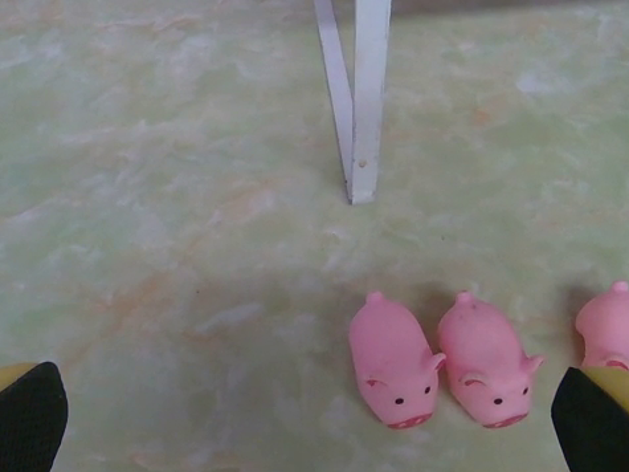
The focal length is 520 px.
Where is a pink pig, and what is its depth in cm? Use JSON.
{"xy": [491, 371], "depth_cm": 18.8}
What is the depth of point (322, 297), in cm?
23.4
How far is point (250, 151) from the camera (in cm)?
28.3
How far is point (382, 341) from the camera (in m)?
0.197
